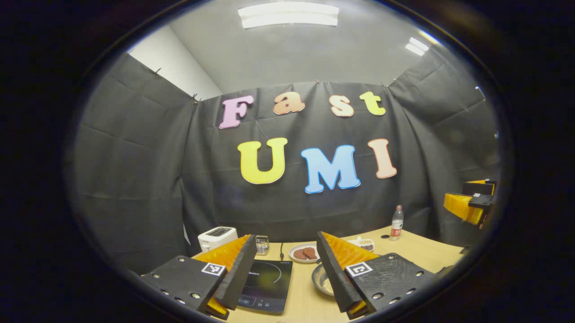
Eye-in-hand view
How far would I have to move to get from pixel (238, 76) to the white toaster located at (217, 237) in a straight line in millimeters? Roughly is fine. Leave out the unit.
2985
Please give distance of pixel (209, 75) from pixel (255, 69). (Unit: millimeters) Roughly is fine. Leave out the unit.
976
In this picture, how far from the camera is the white toaster located at (217, 237) in millimeters? Roughly is fine. Leave out the unit.
554
What's the z-distance of pixel (349, 98) from the camera in millimeters? Roughly is fine. Leave out the unit.
1122
How far off is pixel (292, 205) from whoever took this picture in millimeters? Roughly is fine. Leave out the unit.
914
Tell which is farther away: pixel (373, 135) or pixel (209, 75).
pixel (209, 75)
the depth at pixel (255, 69) in millimeters? Roughly is fine. Leave out the unit.
2105
